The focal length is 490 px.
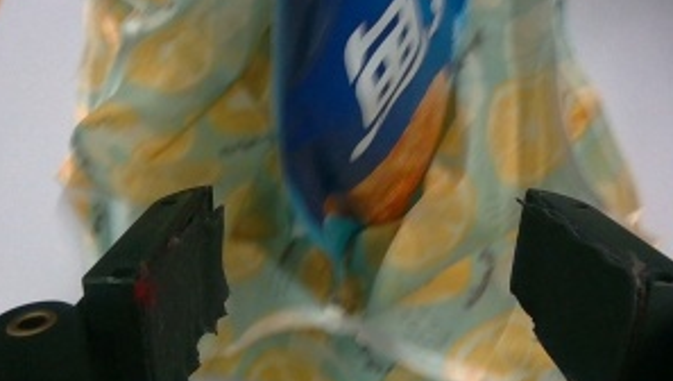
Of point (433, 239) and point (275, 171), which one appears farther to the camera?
point (275, 171)

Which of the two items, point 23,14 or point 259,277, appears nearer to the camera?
point 259,277

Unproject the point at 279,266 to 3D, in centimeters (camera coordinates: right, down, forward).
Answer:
(-2.8, 3.7, 23.7)

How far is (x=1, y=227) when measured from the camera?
26.6 cm

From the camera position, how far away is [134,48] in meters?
0.257

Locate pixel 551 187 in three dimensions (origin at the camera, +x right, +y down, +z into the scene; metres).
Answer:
(0.085, -0.001, 0.196)

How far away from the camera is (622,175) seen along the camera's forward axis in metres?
0.231

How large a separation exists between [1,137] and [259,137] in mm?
162

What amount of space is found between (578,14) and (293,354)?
0.267 meters

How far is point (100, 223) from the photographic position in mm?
230

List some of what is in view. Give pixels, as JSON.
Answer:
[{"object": "packet", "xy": [375, 80]}]

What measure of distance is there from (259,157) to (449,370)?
0.141 meters

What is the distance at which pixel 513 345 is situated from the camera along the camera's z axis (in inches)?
6.20

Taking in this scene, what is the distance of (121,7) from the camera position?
25.8cm

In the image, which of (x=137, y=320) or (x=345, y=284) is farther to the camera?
(x=345, y=284)

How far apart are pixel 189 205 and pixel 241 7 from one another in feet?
0.676

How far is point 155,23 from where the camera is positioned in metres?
0.258

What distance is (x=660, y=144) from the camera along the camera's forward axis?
0.918ft
